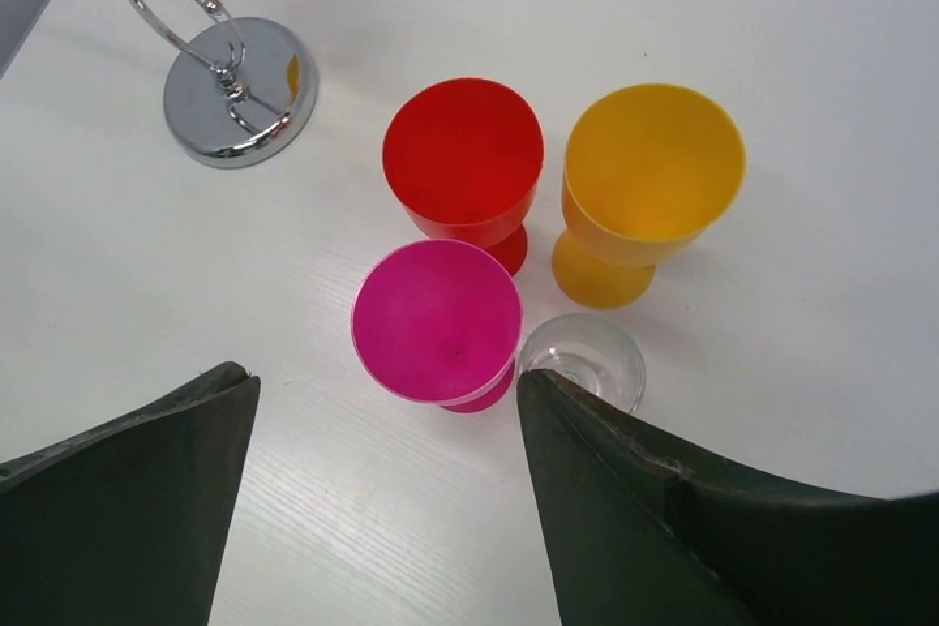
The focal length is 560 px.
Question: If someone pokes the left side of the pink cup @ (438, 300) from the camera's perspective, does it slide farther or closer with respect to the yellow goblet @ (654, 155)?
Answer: Closer.

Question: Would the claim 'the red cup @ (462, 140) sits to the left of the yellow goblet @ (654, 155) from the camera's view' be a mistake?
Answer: No.

